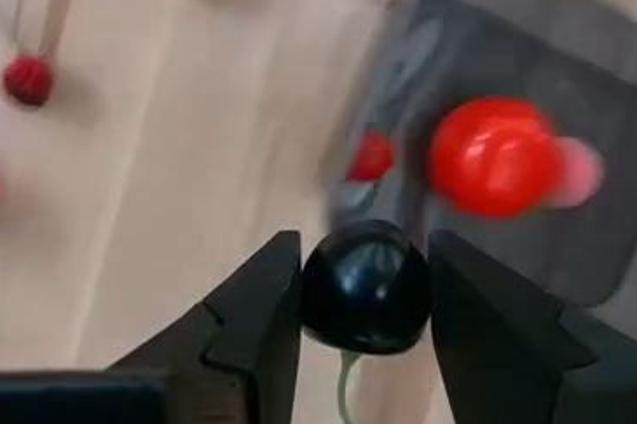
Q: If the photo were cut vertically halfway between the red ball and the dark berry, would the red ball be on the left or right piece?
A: right
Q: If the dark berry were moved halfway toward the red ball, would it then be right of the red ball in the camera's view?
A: no
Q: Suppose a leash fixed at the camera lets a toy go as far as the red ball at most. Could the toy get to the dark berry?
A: yes
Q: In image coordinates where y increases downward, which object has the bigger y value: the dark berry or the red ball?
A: the dark berry
